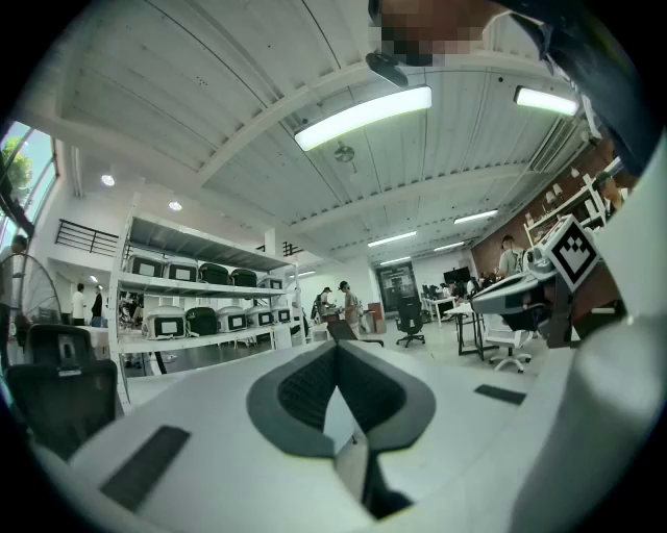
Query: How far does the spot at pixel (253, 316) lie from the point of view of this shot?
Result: 1.58 meters
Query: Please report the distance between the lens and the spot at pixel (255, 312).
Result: 1.61 meters
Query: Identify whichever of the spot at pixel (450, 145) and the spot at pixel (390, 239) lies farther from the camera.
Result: The spot at pixel (390, 239)
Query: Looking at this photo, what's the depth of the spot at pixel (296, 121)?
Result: 1.18 meters
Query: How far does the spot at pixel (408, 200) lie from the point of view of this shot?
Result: 2.75 meters
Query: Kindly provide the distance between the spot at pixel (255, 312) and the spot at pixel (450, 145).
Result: 3.21 meters
